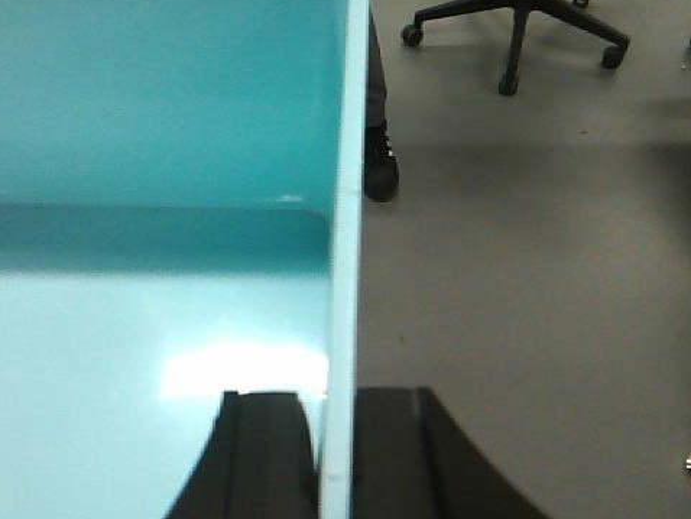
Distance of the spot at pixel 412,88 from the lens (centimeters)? 197.8 centimeters
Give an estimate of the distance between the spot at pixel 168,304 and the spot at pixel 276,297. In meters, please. 0.035 meters
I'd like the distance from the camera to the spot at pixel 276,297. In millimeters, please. 231 millimeters
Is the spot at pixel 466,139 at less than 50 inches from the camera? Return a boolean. false
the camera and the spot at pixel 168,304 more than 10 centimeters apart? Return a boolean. true
